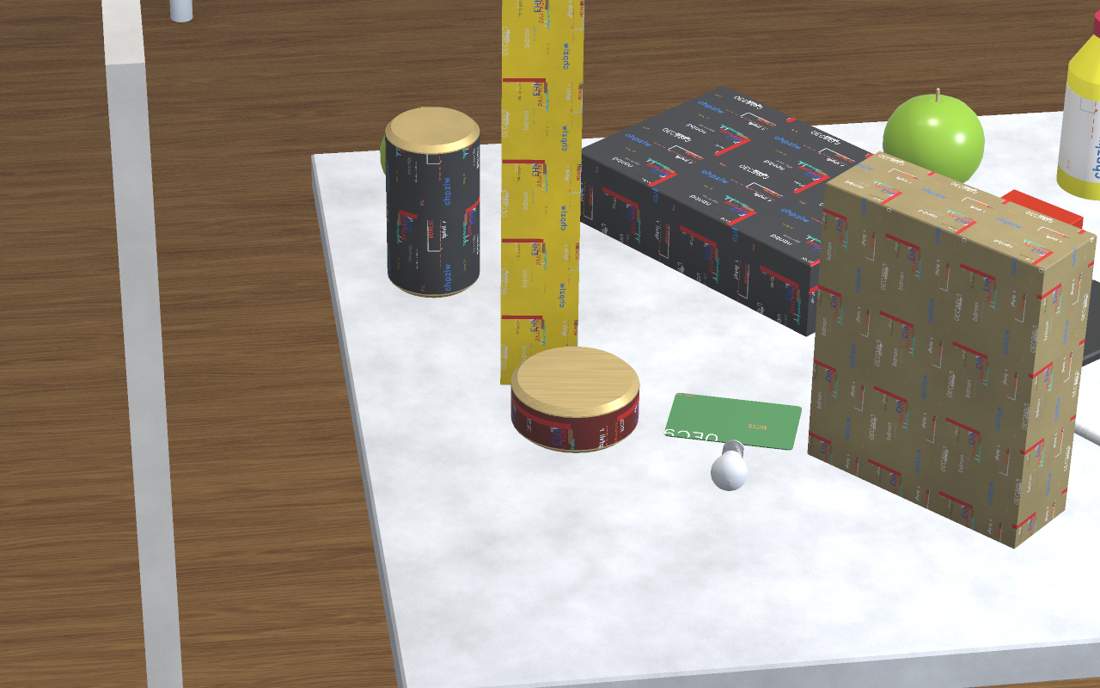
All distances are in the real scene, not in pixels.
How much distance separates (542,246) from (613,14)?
1.994 metres

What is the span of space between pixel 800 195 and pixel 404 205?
0.285m

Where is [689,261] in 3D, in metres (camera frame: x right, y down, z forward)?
(0.100, -0.059, 2.262)

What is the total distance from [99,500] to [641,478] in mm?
1159

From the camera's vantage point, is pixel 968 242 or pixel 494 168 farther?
pixel 494 168

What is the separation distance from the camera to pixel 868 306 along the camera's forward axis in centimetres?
198.5

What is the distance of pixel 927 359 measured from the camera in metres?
1.969

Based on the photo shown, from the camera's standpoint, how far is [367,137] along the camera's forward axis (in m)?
3.749

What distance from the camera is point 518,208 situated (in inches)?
81.54

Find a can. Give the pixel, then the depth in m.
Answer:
(432, 201), 2.196 m

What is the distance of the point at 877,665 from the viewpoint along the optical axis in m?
1.890

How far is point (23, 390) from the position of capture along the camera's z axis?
326.1 cm

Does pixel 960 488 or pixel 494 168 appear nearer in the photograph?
pixel 960 488

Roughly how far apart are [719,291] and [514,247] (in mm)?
220

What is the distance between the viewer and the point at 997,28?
402.3cm

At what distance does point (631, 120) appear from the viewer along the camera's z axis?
149.34 inches

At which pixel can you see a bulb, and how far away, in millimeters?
(730, 467), 2022 millimeters

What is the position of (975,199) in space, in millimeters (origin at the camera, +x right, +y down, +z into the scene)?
(263, -89, 1951)

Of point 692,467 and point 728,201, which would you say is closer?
point 692,467
